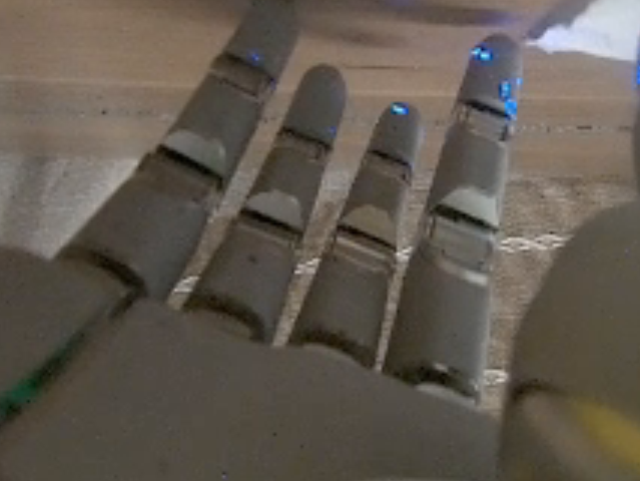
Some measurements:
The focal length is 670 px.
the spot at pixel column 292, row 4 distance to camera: 16.0cm
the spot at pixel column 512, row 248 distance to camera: 59.4cm
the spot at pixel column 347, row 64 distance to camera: 22.0cm
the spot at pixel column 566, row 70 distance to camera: 21.4cm
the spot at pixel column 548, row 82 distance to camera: 23.3cm
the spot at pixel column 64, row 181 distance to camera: 59.0cm
